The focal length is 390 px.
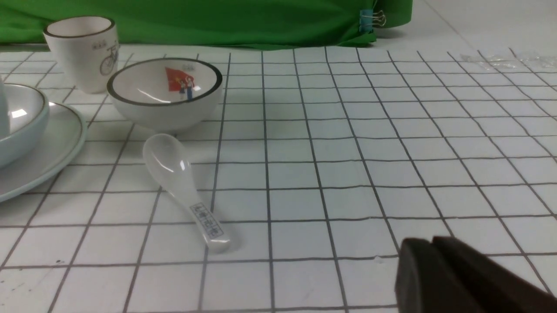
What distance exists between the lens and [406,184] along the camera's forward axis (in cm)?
38.2

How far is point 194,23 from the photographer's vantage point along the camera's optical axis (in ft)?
2.061

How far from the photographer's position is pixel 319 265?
301 mm

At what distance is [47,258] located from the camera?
0.299m

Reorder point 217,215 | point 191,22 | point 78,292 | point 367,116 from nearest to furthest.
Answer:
1. point 78,292
2. point 217,215
3. point 367,116
4. point 191,22

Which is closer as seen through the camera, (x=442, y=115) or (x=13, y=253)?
(x=13, y=253)

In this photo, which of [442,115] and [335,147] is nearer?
[335,147]

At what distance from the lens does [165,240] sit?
316mm

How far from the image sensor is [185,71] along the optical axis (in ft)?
1.531

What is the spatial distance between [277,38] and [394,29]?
0.790 ft

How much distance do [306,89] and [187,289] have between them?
13.22 inches

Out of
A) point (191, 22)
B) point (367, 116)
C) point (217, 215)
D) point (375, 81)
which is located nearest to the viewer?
point (217, 215)

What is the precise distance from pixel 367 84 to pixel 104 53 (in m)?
0.341

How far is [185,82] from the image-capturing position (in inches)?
18.40

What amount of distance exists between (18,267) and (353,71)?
1.536 feet

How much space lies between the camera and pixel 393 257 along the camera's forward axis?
310 mm

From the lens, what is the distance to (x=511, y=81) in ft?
1.883

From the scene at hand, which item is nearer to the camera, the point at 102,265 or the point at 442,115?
the point at 102,265

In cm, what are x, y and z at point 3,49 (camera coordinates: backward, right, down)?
(-60.9, -43.7, -17.7)

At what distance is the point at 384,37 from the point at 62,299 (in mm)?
629

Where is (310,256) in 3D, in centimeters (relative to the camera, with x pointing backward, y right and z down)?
(-30.7, 1.9, 7.3)

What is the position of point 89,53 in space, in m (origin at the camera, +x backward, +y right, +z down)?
(-0.459, -0.227, -0.128)

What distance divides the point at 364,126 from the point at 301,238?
19.4cm
